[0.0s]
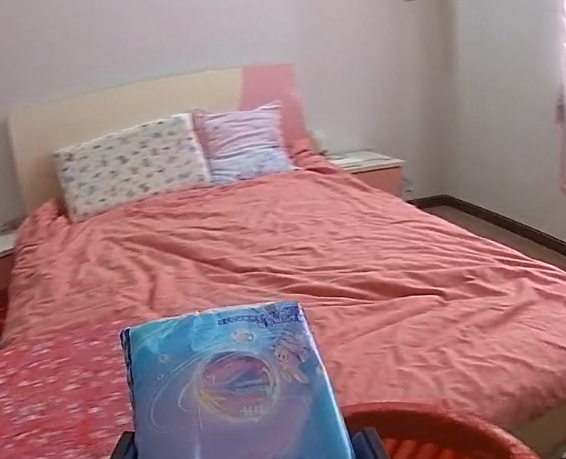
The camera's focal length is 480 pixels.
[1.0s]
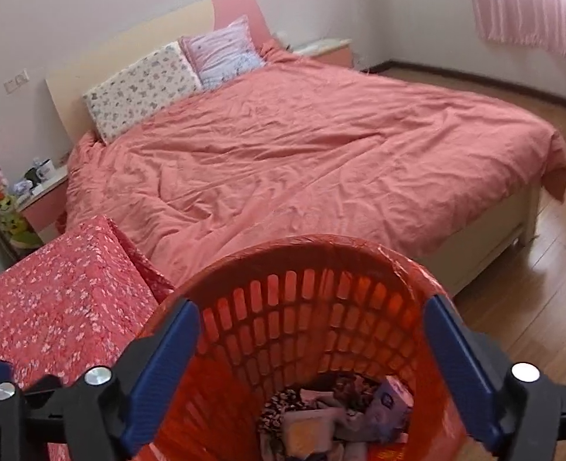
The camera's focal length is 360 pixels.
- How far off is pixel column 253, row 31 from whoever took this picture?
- 82.4 inches
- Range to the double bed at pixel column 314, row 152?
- 39.4 inches
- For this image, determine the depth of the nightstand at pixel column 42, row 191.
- 67.5 inches
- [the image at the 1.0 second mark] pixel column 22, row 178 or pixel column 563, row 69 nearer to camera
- pixel column 563, row 69
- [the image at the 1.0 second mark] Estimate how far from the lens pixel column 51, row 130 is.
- 75.1 inches
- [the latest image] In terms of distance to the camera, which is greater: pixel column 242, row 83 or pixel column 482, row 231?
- pixel column 242, row 83
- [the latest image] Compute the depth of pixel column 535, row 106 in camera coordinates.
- 67.3 inches
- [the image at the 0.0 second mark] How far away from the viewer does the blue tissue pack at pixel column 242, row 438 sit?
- 3.9 inches
